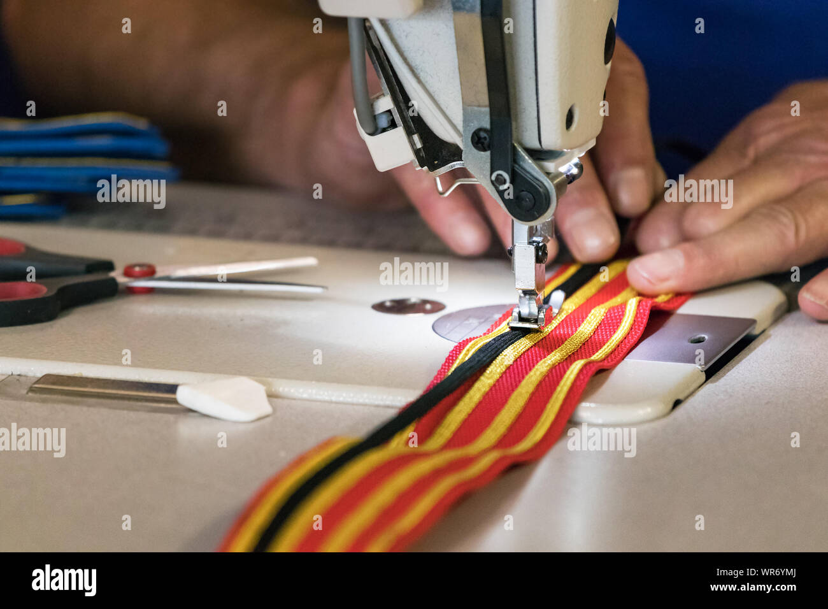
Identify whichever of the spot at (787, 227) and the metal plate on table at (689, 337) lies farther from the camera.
the spot at (787, 227)

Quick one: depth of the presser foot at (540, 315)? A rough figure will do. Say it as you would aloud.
four hundred eighty-five millimetres

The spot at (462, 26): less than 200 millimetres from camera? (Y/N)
N

